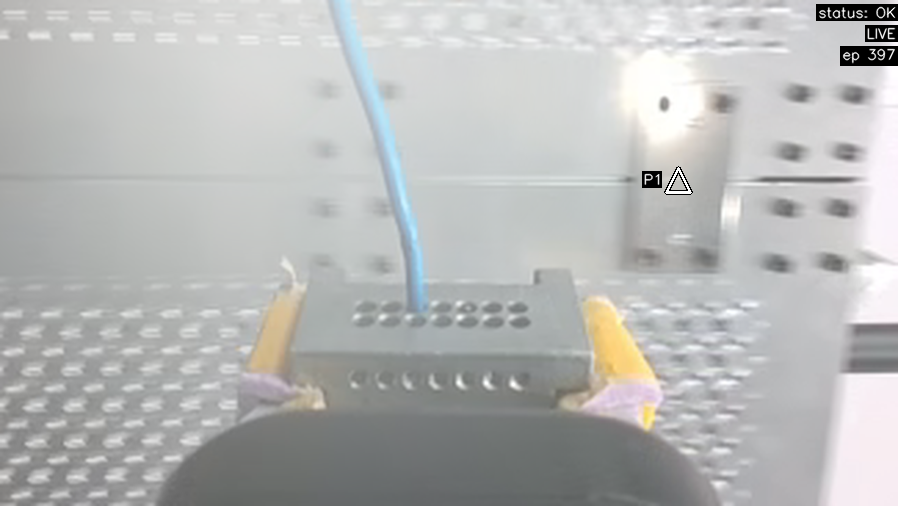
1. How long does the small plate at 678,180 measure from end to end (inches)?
4.5 in
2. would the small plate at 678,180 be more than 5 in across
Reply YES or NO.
NO
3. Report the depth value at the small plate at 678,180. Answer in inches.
17.1 in
